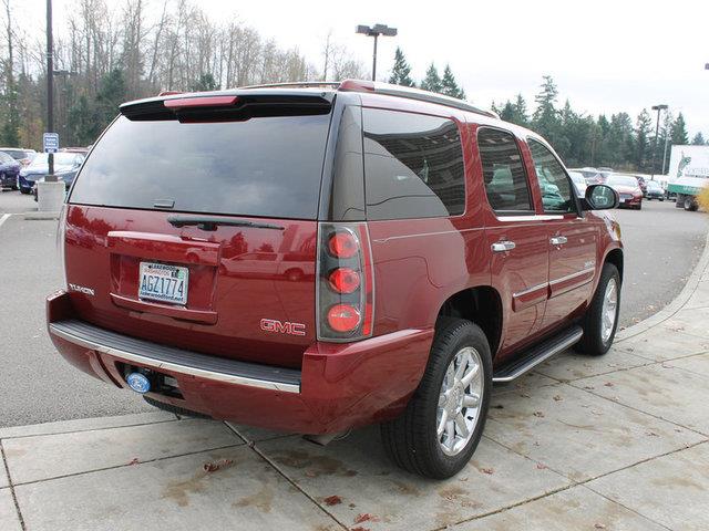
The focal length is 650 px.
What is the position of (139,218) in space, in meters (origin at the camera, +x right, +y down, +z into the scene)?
(-1.01, -0.22, 3.07)

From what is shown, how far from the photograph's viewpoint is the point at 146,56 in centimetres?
6012

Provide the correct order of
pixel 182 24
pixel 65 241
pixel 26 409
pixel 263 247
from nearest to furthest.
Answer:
pixel 263 247 → pixel 65 241 → pixel 26 409 → pixel 182 24

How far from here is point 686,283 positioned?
10.2 meters

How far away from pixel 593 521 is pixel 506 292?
129 cm

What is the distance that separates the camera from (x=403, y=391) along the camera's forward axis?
9.81 ft

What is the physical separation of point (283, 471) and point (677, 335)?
511cm

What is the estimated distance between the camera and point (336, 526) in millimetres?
2975

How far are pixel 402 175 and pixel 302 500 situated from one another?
64.9 inches

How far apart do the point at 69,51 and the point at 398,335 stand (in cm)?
6512

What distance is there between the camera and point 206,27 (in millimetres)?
62531

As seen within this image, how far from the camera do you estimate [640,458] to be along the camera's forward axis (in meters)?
3.85

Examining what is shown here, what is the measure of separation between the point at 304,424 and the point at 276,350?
34cm

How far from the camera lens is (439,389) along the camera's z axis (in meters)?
3.20

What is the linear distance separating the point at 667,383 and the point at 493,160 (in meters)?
2.68

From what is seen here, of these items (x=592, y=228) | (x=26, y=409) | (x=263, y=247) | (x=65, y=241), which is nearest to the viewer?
(x=263, y=247)

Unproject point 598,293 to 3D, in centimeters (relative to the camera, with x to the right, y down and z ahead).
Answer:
(210, 24, 562)

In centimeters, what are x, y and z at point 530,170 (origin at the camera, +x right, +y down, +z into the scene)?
(119, -64, 443)

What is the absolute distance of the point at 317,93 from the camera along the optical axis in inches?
112

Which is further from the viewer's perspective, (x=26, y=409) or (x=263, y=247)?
(x=26, y=409)

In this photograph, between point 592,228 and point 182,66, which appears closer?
point 592,228

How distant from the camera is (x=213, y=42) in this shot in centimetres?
6350

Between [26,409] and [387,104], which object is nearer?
[387,104]
